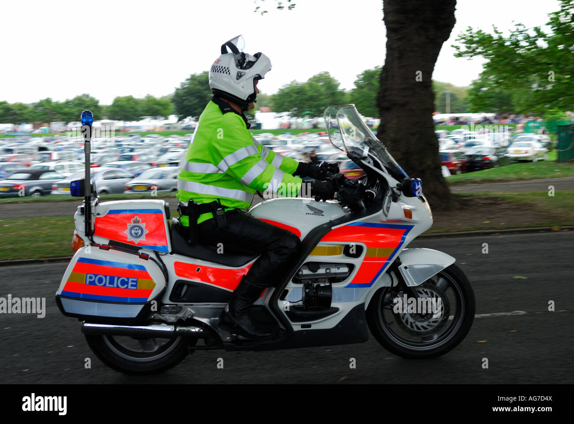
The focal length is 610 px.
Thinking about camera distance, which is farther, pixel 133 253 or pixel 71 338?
pixel 71 338

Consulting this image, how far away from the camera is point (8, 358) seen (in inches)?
194

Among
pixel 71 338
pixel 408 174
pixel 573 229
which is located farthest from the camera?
pixel 408 174

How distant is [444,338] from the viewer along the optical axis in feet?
15.1

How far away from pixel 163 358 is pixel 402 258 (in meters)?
1.91

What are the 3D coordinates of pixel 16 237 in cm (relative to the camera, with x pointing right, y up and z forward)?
(-510, -48, 1152)

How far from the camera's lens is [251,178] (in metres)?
4.11

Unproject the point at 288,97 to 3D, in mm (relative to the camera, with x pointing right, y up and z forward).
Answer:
(137, 14117, 75500)

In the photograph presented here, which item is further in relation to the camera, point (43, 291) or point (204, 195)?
point (43, 291)

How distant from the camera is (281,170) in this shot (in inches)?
167

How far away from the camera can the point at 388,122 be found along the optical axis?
40.9 feet

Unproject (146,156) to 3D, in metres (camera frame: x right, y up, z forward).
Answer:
(-9.98, 3.94, 43.44)

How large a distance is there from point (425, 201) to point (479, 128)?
6199 cm

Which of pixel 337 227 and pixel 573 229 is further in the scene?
pixel 573 229

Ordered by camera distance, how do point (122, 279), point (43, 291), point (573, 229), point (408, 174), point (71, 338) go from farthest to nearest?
point (408, 174), point (573, 229), point (43, 291), point (71, 338), point (122, 279)

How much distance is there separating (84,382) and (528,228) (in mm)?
8478

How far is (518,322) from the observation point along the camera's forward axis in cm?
537

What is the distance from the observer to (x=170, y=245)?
169 inches

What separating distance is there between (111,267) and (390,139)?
356 inches

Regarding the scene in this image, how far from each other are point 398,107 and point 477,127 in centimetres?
5482

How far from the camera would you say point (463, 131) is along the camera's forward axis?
61.5 m

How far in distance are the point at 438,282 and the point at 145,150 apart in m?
45.1

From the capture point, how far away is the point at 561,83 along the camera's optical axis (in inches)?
828
